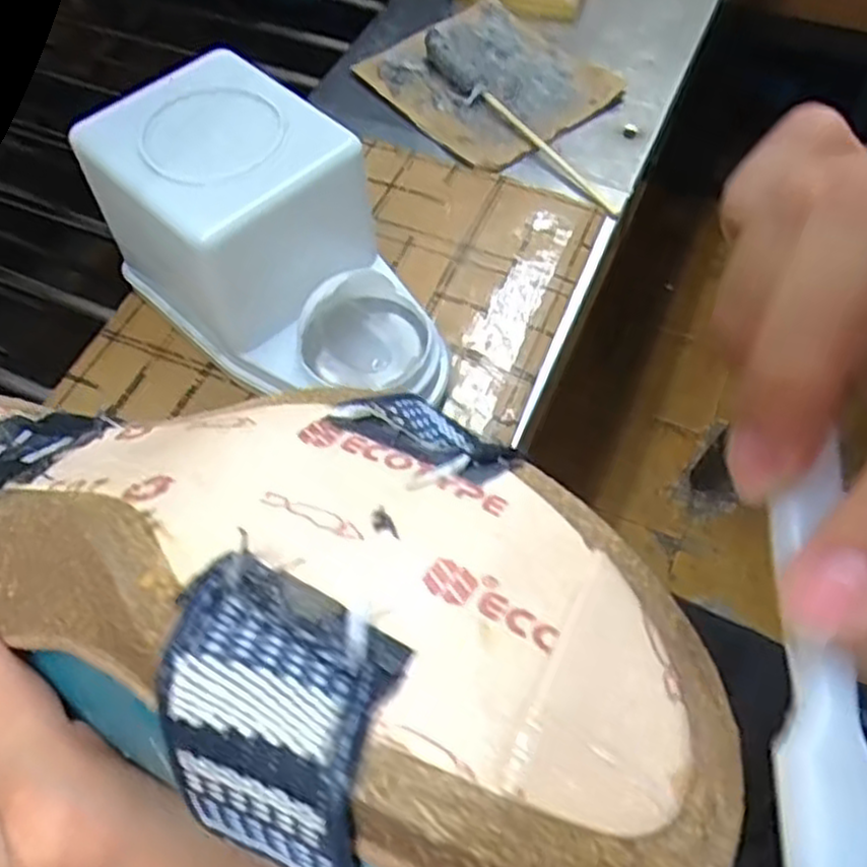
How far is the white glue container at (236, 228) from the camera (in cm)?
38.1
